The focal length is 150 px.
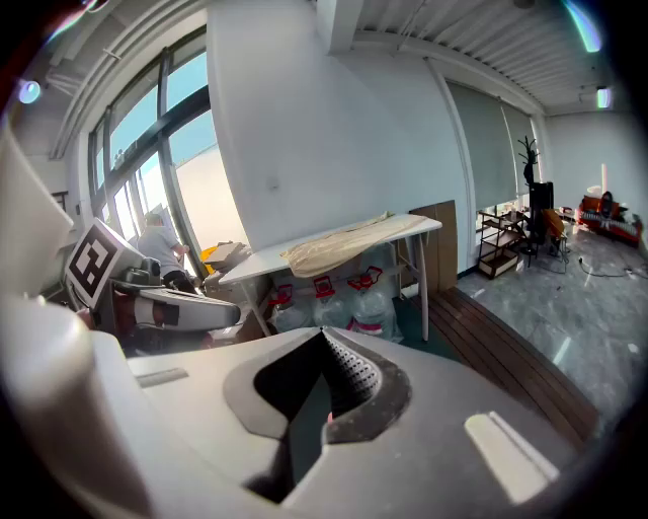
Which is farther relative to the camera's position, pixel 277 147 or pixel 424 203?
pixel 424 203

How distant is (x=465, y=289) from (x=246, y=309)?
7.151 ft

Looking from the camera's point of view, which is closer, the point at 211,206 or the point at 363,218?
the point at 363,218

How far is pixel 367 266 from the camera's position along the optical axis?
955mm

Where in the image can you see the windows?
[143, 143]

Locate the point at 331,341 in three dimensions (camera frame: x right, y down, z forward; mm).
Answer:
(4, 53, 86)

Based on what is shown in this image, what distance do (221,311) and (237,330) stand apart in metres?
0.810

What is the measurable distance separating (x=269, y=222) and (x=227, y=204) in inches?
27.24

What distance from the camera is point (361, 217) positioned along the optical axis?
1.274 meters

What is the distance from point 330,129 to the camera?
1048 millimetres

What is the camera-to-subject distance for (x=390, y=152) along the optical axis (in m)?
1.123

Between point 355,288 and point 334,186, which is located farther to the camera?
point 334,186

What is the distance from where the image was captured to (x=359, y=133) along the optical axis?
106.7cm

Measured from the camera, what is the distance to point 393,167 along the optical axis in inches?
45.89

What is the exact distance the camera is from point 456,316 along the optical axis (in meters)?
0.987

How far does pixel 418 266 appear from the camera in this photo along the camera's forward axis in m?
0.746

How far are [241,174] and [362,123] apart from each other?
3.659ft

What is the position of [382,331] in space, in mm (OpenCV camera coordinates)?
(360, 482, 860)
